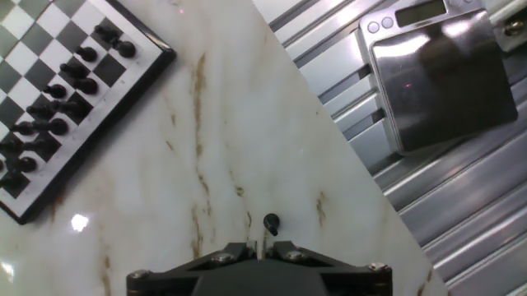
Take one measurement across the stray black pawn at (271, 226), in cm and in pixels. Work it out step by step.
Physical size ≈ 1.9 cm
Edges: (271, 213), (271, 234)
Apparent size = 234 - 213 = 21 px
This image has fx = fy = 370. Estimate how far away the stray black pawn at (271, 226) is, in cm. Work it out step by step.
Distance from the camera = focal length * physical size / apparent size = 370 * 1.9 / 21 = 33.5 cm
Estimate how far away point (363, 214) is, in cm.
33.7
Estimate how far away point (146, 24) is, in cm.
34.1
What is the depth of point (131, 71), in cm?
32.8
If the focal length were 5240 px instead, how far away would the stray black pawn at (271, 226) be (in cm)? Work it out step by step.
Distance from the camera = focal length * physical size / apparent size = 5240 * 1.9 / 21 = 474.1 cm
